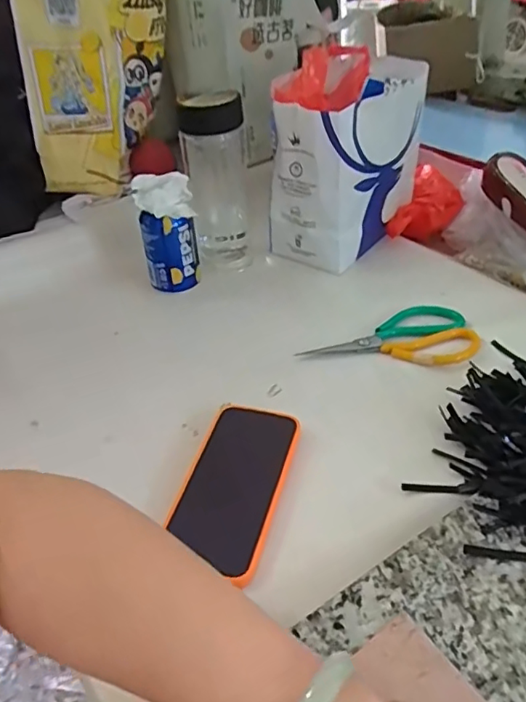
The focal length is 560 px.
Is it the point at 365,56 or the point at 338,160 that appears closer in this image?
the point at 338,160

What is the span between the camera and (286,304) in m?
0.692

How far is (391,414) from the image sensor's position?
1.768 ft

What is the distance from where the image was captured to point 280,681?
221 millimetres

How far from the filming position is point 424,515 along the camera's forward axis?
43.6 cm

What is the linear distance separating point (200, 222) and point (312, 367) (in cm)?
30.0

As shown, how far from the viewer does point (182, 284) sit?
0.713m

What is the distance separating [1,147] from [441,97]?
2.920ft

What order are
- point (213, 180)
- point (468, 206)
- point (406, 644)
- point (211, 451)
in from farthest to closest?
point (468, 206) → point (213, 180) → point (211, 451) → point (406, 644)

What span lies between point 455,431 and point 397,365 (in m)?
0.103

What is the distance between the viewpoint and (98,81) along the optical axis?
0.735m

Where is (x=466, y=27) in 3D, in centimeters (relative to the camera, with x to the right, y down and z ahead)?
(38.2, -60.8, 105.2)

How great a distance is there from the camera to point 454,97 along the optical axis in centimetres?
117.3

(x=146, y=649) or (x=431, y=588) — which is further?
(x=431, y=588)

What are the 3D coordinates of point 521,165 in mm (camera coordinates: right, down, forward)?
(357, -257, 773)

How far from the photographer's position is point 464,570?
1.295 ft

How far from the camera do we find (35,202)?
0.830m

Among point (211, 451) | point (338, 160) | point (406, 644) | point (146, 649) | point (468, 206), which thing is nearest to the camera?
point (146, 649)

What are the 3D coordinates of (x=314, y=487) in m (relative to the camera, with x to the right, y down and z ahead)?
(0.044, 0.118, 0.486)

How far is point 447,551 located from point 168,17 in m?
0.798

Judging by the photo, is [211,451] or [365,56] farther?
[365,56]

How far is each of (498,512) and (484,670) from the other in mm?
119

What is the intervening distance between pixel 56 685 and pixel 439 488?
2.988 feet
